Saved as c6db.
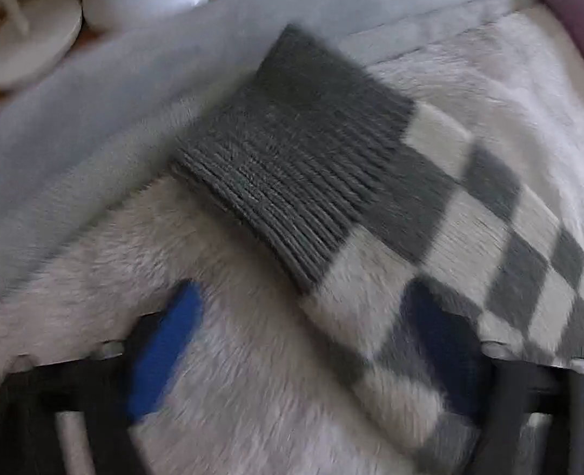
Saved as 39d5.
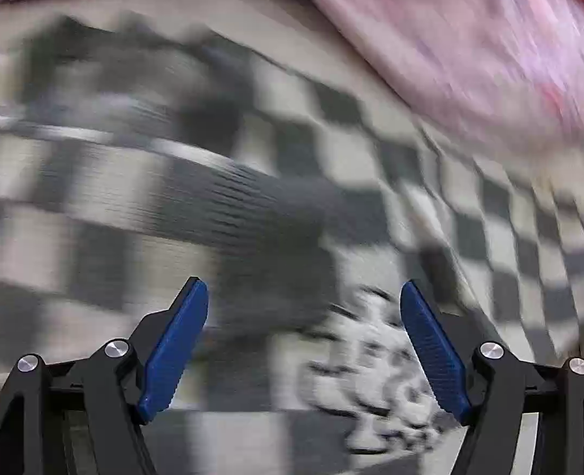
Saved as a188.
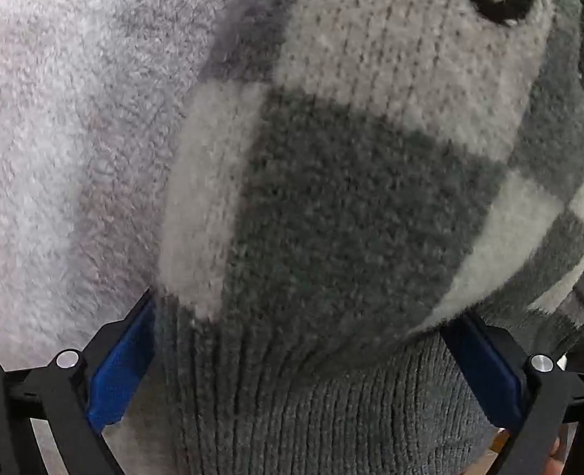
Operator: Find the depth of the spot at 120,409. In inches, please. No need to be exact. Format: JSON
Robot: {"value_in": 3}
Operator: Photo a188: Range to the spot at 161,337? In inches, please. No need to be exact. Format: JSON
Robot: {"value_in": 3}
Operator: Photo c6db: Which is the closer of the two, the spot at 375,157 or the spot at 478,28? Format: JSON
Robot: {"value": "spot at 375,157"}
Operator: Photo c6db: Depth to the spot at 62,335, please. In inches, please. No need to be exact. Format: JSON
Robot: {"value_in": 5}
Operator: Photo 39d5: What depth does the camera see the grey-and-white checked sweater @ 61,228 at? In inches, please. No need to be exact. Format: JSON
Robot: {"value_in": 7}
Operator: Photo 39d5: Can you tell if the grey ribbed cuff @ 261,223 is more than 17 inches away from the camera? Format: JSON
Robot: {"value": false}
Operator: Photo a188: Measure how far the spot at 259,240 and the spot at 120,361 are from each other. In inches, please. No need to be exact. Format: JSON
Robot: {"value_in": 2}
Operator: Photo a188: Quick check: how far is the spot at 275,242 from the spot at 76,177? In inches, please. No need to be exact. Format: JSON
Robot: {"value_in": 3}
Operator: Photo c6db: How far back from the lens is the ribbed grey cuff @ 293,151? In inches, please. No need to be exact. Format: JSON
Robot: {"value_in": 5}
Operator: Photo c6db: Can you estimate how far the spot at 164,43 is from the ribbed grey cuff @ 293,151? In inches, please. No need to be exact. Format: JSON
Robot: {"value_in": 4}
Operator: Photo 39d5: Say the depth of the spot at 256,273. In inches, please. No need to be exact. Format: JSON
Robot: {"value_in": 8}
